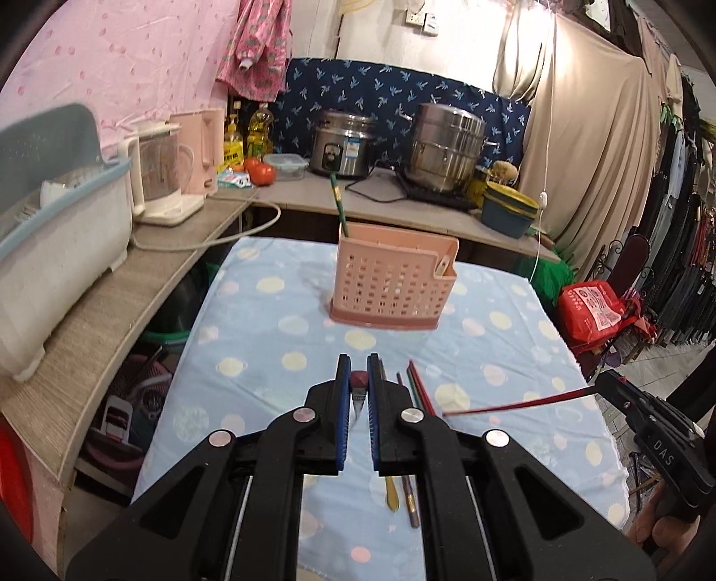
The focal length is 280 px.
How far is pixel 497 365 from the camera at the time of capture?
0.405m

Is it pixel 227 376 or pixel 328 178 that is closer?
pixel 227 376

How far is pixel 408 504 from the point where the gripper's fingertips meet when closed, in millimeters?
221

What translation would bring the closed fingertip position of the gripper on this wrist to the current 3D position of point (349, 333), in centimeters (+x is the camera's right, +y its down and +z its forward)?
(-1.3, 3.3, 29.3)

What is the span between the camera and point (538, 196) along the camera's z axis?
1.076m

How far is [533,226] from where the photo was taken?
115.1 cm

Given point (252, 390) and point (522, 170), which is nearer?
point (252, 390)

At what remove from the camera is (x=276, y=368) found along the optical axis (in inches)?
13.78

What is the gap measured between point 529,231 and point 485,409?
3.101ft

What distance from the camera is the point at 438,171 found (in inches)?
34.62

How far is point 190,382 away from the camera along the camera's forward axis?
302 millimetres

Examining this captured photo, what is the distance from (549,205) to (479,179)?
0.456m

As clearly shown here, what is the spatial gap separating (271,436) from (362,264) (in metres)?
0.323

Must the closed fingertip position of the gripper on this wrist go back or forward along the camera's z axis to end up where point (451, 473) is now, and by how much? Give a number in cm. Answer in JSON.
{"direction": "back", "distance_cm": 7.7}

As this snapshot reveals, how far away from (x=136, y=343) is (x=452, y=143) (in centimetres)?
111.4

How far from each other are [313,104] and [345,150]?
39.7 cm

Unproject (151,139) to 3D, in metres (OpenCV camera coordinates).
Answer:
(-0.427, -0.312, 0.385)

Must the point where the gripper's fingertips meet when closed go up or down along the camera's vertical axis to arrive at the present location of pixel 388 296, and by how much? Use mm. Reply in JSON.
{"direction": "up", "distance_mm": 25}

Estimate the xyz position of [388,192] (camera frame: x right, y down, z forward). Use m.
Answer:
(0.112, -0.360, 0.972)

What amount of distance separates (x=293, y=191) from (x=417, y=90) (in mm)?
769

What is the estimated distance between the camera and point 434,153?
33.10 inches

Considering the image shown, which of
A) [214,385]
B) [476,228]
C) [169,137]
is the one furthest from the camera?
[476,228]

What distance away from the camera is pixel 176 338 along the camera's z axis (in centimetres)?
53.5

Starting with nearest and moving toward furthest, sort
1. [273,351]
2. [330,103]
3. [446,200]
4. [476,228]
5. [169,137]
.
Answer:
[273,351], [169,137], [476,228], [446,200], [330,103]

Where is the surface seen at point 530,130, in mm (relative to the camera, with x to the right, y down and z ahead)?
(782, -727, 917)

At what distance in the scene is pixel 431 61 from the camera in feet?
3.174

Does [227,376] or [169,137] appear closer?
[227,376]
